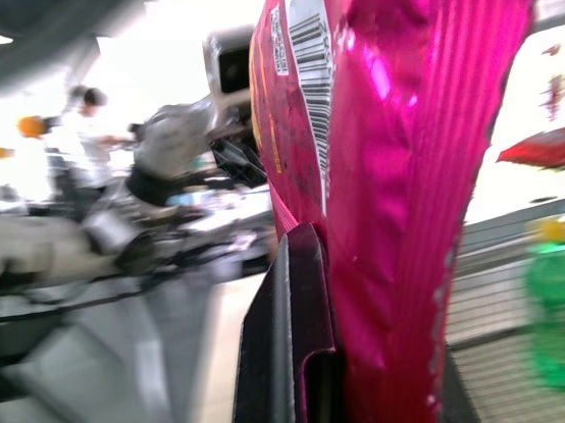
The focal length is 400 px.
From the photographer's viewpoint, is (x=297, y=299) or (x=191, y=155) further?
(x=191, y=155)

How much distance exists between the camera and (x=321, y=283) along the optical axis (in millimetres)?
67

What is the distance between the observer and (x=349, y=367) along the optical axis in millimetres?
61

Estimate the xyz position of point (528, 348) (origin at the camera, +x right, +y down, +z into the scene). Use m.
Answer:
(0.250, 0.139, 0.399)

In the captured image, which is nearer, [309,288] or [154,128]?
[309,288]

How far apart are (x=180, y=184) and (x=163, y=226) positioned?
5.1 centimetres

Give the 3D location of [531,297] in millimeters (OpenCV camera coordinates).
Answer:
(221, 76, 350)

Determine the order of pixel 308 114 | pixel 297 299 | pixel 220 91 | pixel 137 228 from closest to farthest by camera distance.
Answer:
1. pixel 297 299
2. pixel 308 114
3. pixel 220 91
4. pixel 137 228

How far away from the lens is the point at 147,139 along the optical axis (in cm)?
34.1

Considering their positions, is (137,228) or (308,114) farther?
(137,228)

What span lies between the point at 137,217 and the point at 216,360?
254mm

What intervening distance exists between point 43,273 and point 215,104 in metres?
0.207

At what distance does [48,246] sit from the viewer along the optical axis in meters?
0.341

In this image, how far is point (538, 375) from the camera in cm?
37.1

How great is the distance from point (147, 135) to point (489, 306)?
1.415ft

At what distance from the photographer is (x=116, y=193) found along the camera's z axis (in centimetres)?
37.3

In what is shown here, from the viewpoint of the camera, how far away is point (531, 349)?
388 millimetres

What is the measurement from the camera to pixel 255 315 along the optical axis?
0.070m

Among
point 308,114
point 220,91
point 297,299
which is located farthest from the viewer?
point 220,91

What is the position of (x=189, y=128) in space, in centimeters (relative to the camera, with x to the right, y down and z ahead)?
(-7.7, -6.9, 33.4)

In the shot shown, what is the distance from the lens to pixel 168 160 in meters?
0.347

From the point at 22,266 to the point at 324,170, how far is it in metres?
0.333

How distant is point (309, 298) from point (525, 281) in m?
0.368
